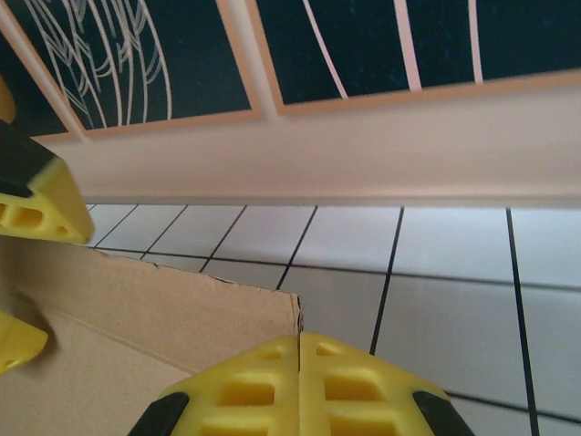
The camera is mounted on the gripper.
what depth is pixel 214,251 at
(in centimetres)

41.9

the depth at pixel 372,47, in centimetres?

34.1

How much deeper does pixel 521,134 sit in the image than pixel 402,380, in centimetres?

27.5

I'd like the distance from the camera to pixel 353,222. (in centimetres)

39.4

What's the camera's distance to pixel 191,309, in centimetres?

14.6

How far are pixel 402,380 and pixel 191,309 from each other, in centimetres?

10.1

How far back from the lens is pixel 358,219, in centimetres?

39.5

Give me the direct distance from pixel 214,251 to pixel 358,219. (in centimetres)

16.9

